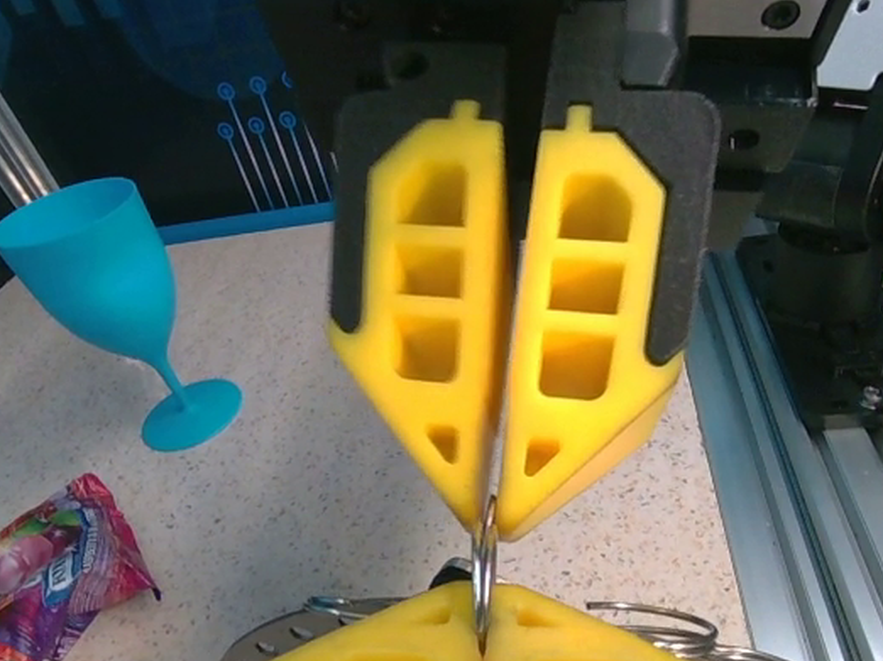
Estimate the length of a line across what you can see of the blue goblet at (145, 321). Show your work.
Physical size ≈ 18.3 cm
Edge pixels: (47, 195), (225, 424)
Size in pixels = √((225 − 47)² + (424 − 195)²) = 290 px
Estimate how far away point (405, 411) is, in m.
0.099
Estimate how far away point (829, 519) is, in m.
0.318
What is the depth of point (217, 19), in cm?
64.0
